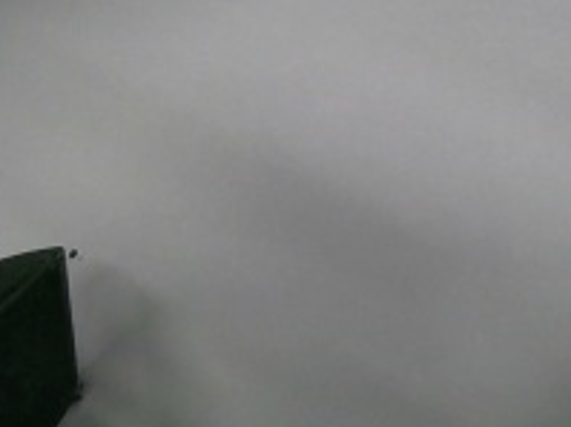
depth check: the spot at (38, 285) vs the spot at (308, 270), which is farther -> Looks like the spot at (308, 270).
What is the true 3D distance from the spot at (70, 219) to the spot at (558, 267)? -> About 9.3 cm.
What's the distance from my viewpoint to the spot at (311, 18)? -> Roughly 14.1 cm from the viewpoint.
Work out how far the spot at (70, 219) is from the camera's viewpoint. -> 12.4 cm from the camera.
